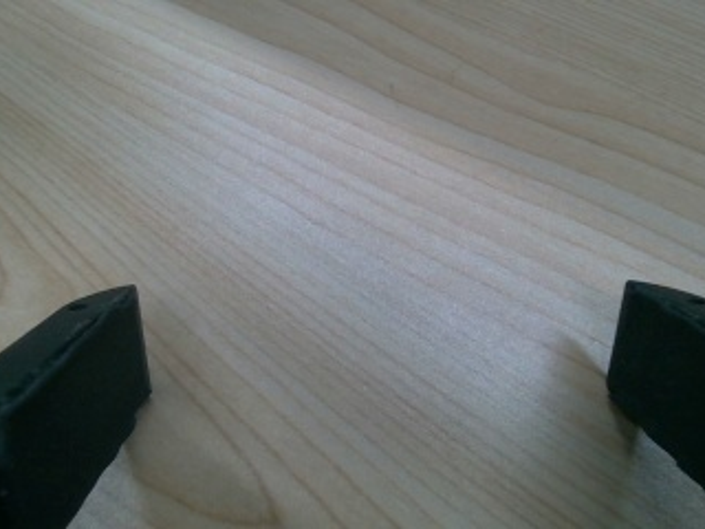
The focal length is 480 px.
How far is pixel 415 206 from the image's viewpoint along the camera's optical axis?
11.6 centimetres

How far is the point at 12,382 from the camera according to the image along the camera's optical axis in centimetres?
5.2

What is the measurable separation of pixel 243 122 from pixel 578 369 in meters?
0.100

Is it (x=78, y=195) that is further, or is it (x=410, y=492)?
(x=78, y=195)

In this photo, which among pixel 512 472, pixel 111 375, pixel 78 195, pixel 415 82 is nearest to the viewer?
pixel 111 375

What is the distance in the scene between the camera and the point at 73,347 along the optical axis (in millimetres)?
61

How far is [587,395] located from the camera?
0.097 metres

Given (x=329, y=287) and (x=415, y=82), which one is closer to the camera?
(x=329, y=287)

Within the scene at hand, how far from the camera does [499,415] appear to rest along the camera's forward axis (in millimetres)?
95

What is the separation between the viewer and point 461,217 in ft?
0.378

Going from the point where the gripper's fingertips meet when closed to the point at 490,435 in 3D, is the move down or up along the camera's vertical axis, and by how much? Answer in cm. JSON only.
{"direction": "down", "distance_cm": 2.6}

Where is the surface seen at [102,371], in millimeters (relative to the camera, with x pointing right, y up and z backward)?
(-35, -15, -66)

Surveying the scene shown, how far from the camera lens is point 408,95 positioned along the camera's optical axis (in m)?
0.133

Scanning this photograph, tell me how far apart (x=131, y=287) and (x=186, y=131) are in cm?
6.3

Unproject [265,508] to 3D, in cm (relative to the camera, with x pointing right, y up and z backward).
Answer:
(-1.6, -4.4, -8.5)

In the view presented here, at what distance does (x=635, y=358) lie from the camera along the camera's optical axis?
0.080 meters

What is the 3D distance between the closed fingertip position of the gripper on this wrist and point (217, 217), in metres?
0.041

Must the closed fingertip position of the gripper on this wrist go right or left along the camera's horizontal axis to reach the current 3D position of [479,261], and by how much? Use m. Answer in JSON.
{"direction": "right", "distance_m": 0.024}

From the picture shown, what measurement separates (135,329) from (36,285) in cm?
4.6

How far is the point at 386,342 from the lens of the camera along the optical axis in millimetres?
101

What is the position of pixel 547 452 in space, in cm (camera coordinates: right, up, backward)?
(3.7, -3.6, -9.2)

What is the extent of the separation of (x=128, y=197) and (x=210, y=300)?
1.40 inches

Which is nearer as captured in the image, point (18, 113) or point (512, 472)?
point (512, 472)

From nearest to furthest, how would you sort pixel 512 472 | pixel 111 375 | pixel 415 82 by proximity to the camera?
pixel 111 375
pixel 512 472
pixel 415 82

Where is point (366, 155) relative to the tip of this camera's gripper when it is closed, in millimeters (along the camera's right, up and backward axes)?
(-1, 34, -10)

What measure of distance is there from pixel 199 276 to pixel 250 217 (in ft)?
0.061
